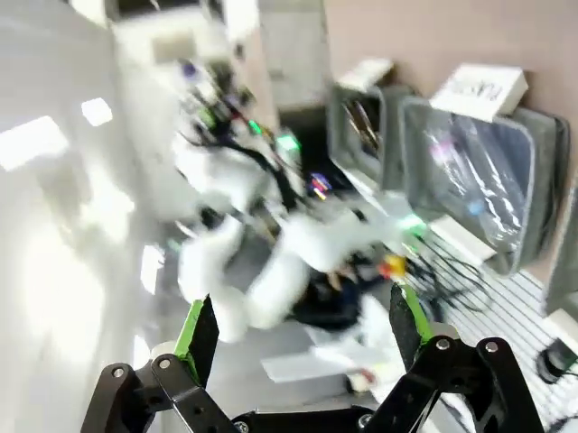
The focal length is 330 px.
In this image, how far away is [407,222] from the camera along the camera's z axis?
86.1 centimetres

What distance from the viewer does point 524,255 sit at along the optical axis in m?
0.317

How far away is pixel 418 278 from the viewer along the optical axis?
34.79 inches

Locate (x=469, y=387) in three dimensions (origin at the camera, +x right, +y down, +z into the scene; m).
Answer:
(0.062, 0.054, 0.088)

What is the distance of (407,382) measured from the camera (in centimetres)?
7.8

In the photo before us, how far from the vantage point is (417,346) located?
4.20 inches

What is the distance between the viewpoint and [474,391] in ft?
0.287

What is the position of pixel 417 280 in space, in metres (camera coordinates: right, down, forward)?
(0.385, 0.155, 0.887)

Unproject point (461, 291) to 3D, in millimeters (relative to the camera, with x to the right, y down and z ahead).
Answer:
(421, 156, 694)

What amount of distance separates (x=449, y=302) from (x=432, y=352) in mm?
777

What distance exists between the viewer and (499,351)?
0.083 meters

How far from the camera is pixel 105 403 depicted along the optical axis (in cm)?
7.7

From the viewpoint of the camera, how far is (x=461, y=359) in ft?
0.294

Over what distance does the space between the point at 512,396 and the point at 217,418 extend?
8.2cm
